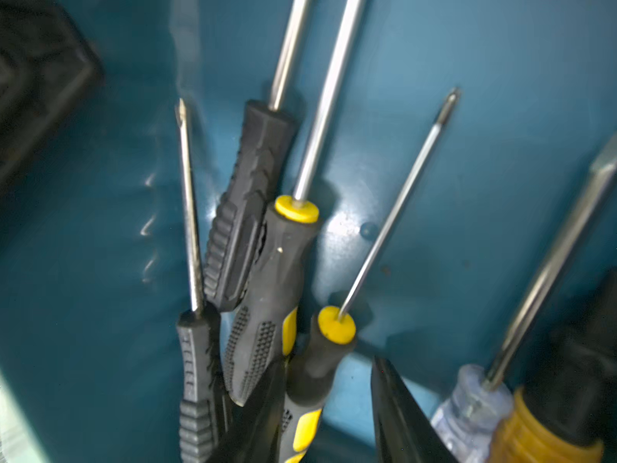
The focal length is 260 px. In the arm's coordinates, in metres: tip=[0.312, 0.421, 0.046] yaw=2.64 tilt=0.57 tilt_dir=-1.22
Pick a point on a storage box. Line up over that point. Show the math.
Storage box: pixel (500, 120)
Spot straight below the gripper: (327, 376)
Gap right in the image ≈ 0.049 m
Gap up in the image ≈ 0.079 m
Image right, in the arm's axes = (cos(yaw), sin(yaw)) = (cos(2.64), sin(2.64)) = (-0.877, 0.481)
Image up, in the arm's axes = (-sin(yaw), cos(yaw)) = (-0.481, -0.877)
Move = gap right · image right + gap up · image up = 0.049 · (-0.877, 0.481) + 0.079 · (-0.481, -0.877) = (-0.081, -0.046) m
Target = tip + move = (0.312, 0.421) + (-0.081, -0.046) = (0.231, 0.375) m
Distance to move = √((-0.081)² + (-0.046)²) = 0.093 m
Lined up already (within 0.02 m)? 0.093 ≥ 0.02, so no
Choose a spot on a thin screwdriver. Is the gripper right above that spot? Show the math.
Thin screwdriver: pixel (336, 325)
Spot straight below the gripper: (327, 376)
Gap right in the image ≈ 0.003 m
Gap up in the image ≈ 0.019 m
Image right, in the arm's axes = (cos(yaw), sin(yaw)) = (cos(2.64), sin(2.64)) = (-0.877, 0.481)
Image up, in the arm's axes = (-sin(yaw), cos(yaw)) = (-0.481, -0.877)
Move = gap right · image right + gap up · image up = 0.003 · (-0.877, 0.481) + 0.019 · (-0.481, -0.877) = (-0.012, -0.015) m
Target = tip + move = (0.312, 0.421) + (-0.012, -0.015) = (0.300, 0.406) m
Distance to move = √((-0.012)² + (-0.015)²) = 0.019 m
Lined up (within 0.02 m)? 0.019 < 0.02, so yes
